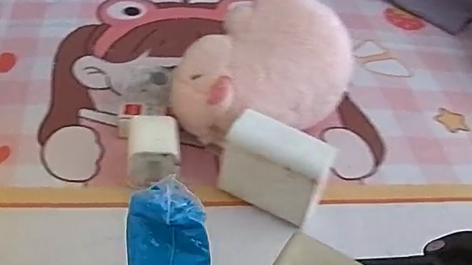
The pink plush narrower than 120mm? Yes.
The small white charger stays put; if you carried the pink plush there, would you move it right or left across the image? Left.
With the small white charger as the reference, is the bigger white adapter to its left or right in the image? Right.
